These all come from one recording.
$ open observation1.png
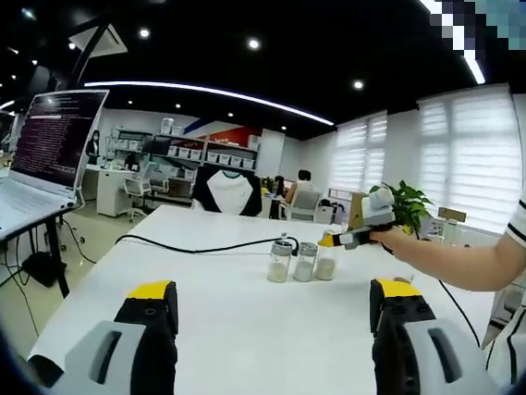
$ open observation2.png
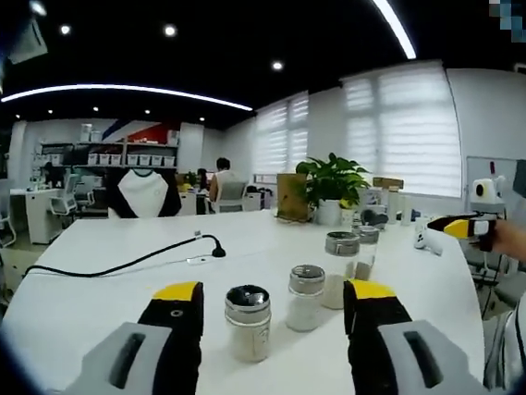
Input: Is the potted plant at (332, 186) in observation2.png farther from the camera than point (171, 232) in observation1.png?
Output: yes
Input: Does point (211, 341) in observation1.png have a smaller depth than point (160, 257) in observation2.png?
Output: yes
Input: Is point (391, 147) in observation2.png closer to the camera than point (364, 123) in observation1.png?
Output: yes
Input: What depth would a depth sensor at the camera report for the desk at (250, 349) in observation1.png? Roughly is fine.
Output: approx. 197 mm
